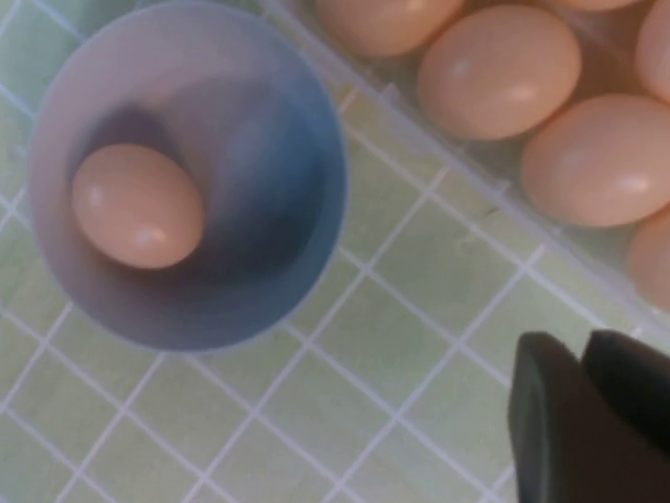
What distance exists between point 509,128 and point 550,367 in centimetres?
12.7

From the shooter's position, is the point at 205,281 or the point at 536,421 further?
the point at 205,281

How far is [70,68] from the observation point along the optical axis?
22.8 cm

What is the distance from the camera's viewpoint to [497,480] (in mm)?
259

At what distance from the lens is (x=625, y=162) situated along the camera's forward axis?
0.640 ft

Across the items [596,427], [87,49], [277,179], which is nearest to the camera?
[596,427]

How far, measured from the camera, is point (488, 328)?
0.252m

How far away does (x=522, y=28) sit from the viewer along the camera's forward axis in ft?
0.654

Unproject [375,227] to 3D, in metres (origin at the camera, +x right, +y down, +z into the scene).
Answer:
(0.020, -0.013, 0.256)

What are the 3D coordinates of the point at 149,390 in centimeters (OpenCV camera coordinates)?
(-8.0, 5.9, 28.6)

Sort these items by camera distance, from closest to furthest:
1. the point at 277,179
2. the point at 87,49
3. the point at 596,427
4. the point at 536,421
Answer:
1. the point at 596,427
2. the point at 536,421
3. the point at 87,49
4. the point at 277,179

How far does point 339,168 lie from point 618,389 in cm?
14.0

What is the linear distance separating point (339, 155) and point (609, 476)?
0.161 metres

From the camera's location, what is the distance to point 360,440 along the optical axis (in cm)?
26.9

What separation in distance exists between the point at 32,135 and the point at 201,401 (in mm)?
129

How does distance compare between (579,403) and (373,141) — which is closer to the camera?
(579,403)

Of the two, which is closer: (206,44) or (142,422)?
(206,44)

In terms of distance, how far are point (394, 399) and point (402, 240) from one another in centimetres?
6.7

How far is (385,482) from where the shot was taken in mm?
269

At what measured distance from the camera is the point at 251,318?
0.243 m

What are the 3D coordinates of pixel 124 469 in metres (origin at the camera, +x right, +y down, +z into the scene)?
(-0.093, 0.097, 0.294)

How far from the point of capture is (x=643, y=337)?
241 millimetres

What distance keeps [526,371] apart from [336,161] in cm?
12.6
